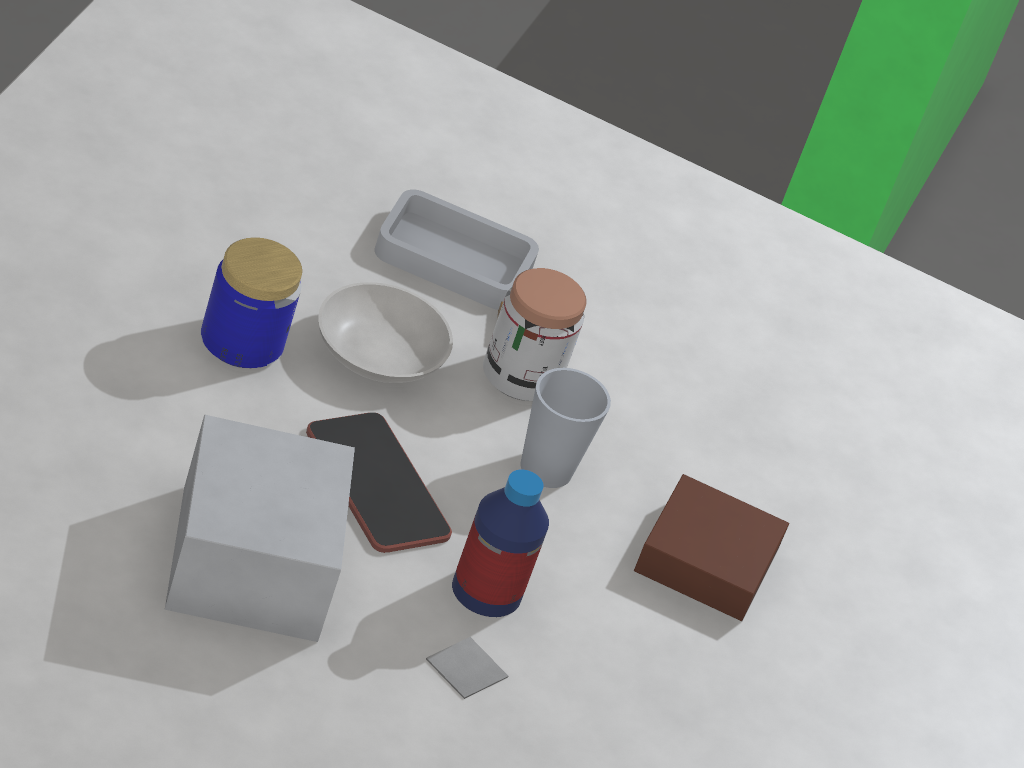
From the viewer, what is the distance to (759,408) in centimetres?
343.2

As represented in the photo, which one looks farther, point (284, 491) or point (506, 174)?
point (506, 174)

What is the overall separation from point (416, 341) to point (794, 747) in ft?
1.73

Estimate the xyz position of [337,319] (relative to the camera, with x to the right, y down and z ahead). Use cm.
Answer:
(-15.6, -5.8, 335.5)

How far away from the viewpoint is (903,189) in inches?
197.59

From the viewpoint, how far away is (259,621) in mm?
3060

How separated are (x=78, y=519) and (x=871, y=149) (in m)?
1.92

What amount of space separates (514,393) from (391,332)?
0.416 ft

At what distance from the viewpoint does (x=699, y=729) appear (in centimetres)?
311.2

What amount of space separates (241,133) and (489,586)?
2.043 ft

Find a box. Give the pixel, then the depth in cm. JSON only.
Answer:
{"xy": [711, 547], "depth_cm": 322.6}

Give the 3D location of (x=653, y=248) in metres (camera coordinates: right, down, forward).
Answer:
(0.135, -0.129, 3.564)

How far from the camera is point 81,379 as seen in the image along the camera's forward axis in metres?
3.23

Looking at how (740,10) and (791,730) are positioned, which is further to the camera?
(740,10)

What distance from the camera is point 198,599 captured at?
3.05 metres

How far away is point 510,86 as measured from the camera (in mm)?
3693

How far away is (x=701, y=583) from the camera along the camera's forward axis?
126.41 inches

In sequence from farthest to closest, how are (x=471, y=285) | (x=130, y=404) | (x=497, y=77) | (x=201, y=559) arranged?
(x=497, y=77)
(x=471, y=285)
(x=130, y=404)
(x=201, y=559)
